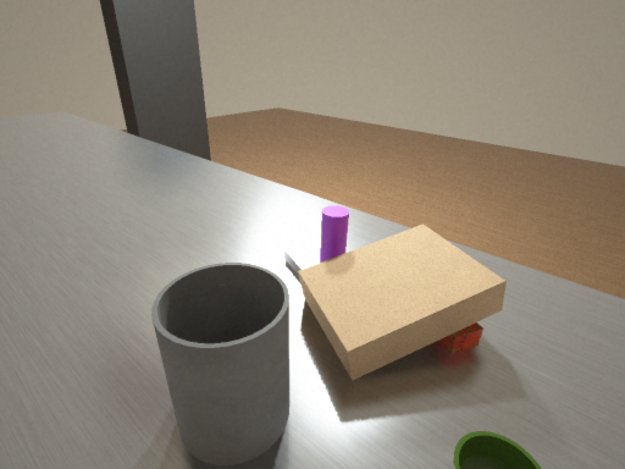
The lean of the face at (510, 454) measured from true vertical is 16 degrees.
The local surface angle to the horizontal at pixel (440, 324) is 90 degrees.
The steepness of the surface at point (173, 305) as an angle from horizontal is 90 degrees.
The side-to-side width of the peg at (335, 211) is 0.03 m.
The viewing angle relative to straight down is 62 degrees.
